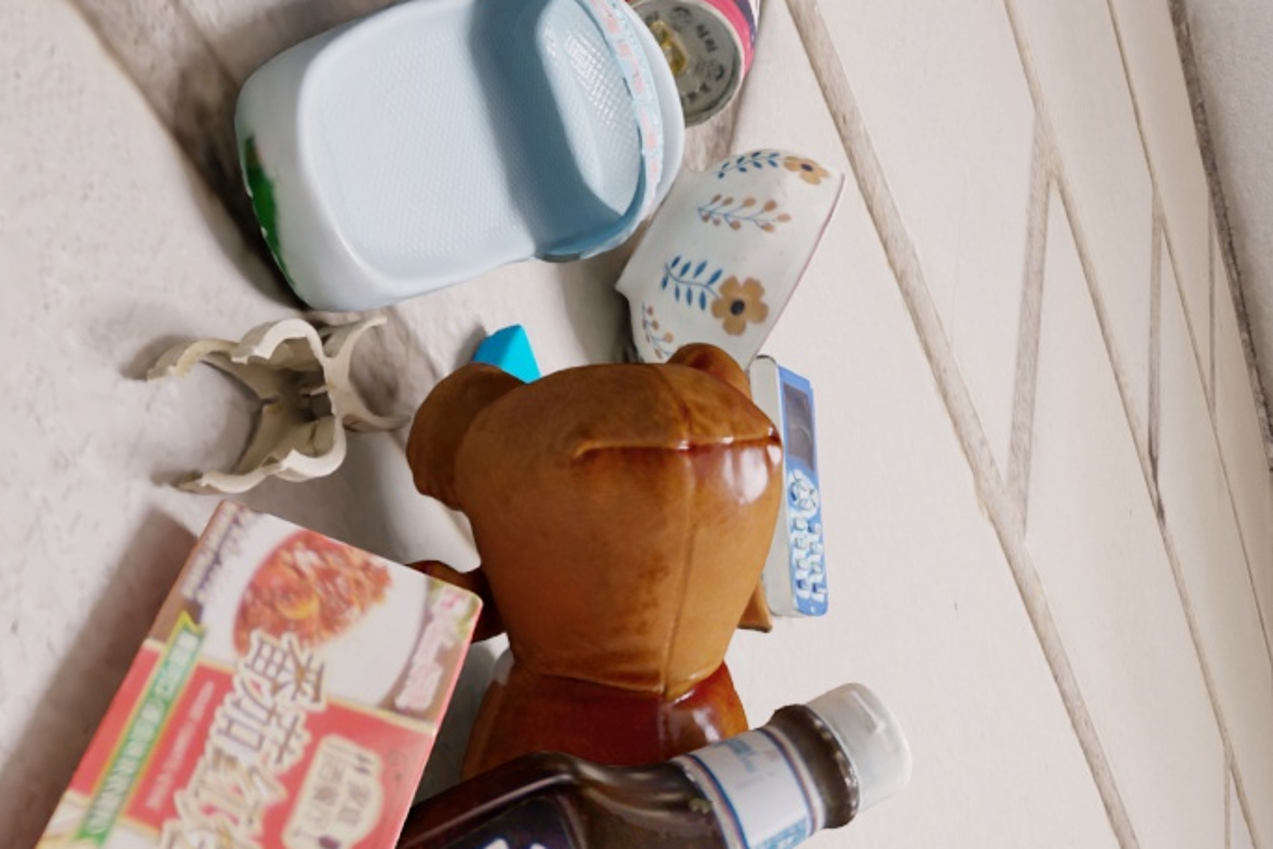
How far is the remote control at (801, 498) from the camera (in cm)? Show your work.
Opposite edges: (766, 355), (787, 619)
Physical span across the line of sight ~ 12.9 cm
Apparent span = sqrt((787 - 766)**2 + (619 - 355)**2) = 265 px
Focal length ~ 1710 px
Depth = focal length * physical span / apparent span = 1710 * 12.9 / 265 = 83.2 cm
